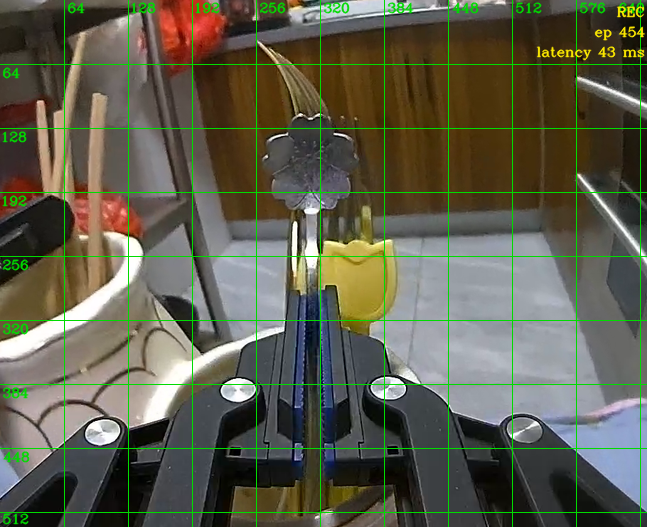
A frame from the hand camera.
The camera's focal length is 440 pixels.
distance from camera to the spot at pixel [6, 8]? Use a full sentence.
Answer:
The camera sees the spot at pixel [6, 8] at a depth of 37.9 cm.
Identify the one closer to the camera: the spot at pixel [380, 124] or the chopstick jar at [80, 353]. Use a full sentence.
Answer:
The spot at pixel [380, 124] and the chopstick jar at [80, 353] differ in depth, and the closer of them is the chopstick jar at [80, 353].
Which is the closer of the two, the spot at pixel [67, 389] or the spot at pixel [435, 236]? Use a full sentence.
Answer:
Measured from the camera, the closer of the spot at pixel [67, 389] and the spot at pixel [435, 236] is the spot at pixel [67, 389].
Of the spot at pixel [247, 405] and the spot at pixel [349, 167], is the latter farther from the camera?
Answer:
Yes
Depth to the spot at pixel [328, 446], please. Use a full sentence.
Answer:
In this image, the depth of the spot at pixel [328, 446] is roughly 7.5 cm.
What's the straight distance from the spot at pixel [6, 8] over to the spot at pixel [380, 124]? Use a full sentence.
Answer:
In the real scene, the spot at pixel [6, 8] and the spot at pixel [380, 124] are separated by 119.1 cm, point to point.
